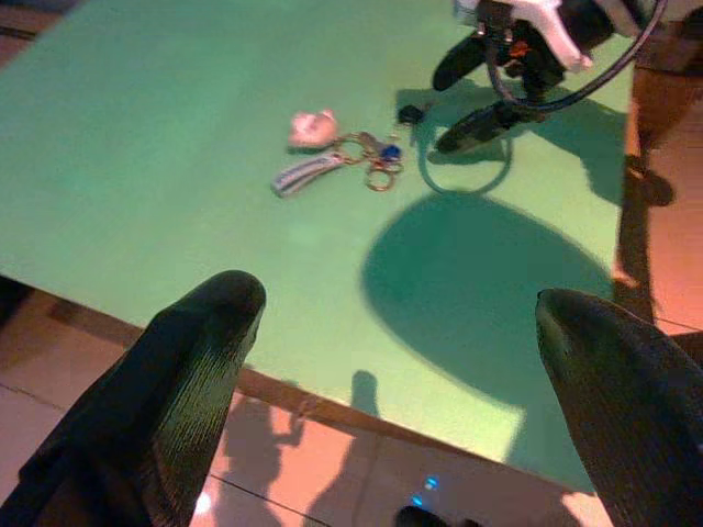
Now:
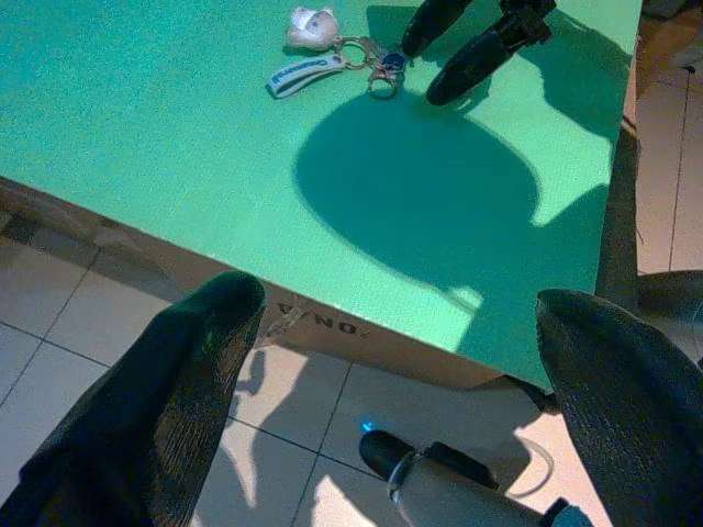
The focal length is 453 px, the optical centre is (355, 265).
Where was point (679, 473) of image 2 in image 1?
on the gripper
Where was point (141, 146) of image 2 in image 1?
[156, 250]
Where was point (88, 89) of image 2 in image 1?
[112, 200]
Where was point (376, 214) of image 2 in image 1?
[377, 304]
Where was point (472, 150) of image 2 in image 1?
[471, 234]
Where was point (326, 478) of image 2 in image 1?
out of view
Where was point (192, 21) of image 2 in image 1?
[206, 130]
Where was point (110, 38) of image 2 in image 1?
[133, 152]
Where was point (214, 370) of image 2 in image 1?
on the gripper
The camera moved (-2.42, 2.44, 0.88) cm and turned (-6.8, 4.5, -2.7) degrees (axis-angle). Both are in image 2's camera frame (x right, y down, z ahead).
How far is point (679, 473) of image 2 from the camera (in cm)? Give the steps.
Same point in image 1: it moves with the camera, so can't triangulate
Estimated depth ≈ 6.0 cm
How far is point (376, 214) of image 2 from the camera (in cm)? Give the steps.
Same point in image 1: (377, 304)
Lens distortion: small
With the camera's turn undone = (377, 304) rotated by (6.8, -4.5, 2.7) degrees = (341, 250)
Shift in y = 250 − 214 = 36 px
Pixels from centre = 250 − 265 = -15 px
Depth = (focal length × move down − pixels from centre × move ahead) / shift = (453 × 2.44 − (-15) × 0.88) / 36 = (1105.32 − (-13.2)) / 36 = 1118.52 / 36 = 31.1 cm
